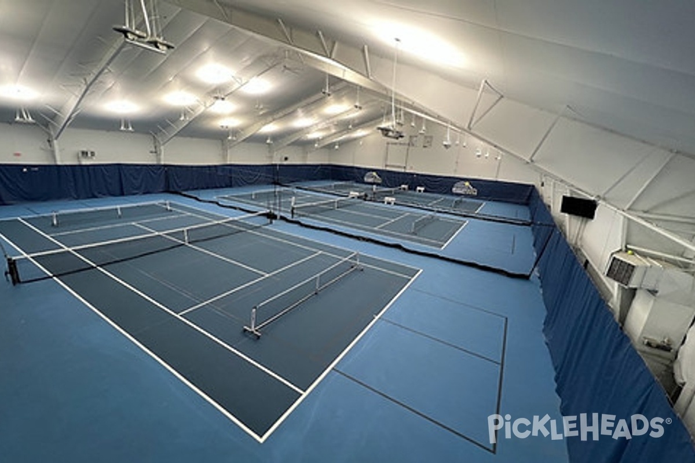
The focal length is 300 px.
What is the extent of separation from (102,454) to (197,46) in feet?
48.0

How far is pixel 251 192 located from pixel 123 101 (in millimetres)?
11167

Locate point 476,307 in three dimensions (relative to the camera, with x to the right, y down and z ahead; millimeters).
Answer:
(3891, 2272, 9070)

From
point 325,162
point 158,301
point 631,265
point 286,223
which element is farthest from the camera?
point 325,162

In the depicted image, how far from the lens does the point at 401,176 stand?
36.4m

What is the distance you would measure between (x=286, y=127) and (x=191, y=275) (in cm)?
2238

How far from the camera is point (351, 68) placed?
11.2 metres

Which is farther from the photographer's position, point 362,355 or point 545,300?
point 545,300

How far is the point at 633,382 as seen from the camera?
3.47 m

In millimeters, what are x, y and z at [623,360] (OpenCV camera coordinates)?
(3474, 1629, 3799)

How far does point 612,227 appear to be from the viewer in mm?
8336

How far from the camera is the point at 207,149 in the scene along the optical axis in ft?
92.9

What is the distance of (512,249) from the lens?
15.2 metres

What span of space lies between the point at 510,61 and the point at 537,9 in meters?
2.47

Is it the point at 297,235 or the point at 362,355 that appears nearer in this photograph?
the point at 362,355

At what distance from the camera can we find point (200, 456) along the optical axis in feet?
13.7

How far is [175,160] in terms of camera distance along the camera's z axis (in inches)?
1022

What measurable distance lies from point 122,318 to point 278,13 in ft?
31.2

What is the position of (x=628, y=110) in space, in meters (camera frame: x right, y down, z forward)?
(3.92, -1.69, 4.21)

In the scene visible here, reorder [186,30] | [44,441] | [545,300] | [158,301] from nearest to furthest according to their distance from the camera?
[44,441], [158,301], [545,300], [186,30]

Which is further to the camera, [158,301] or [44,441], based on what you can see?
[158,301]

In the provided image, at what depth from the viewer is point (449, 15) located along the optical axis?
4.08 m

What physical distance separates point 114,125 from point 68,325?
63.2 ft
